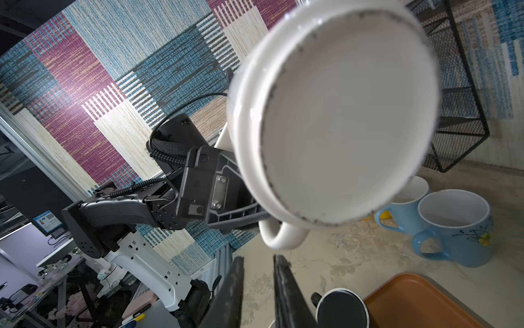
If you want to line up with the mug at column 455, row 211, is it a left or a right move?
That's right.
how much further forward from the fingertips to the mug at column 455, row 211
19.1 cm.
